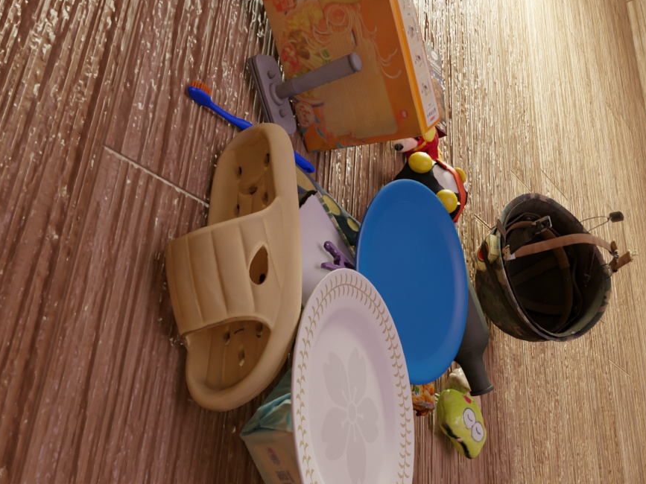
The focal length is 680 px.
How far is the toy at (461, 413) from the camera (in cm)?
88.3
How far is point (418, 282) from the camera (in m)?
0.745
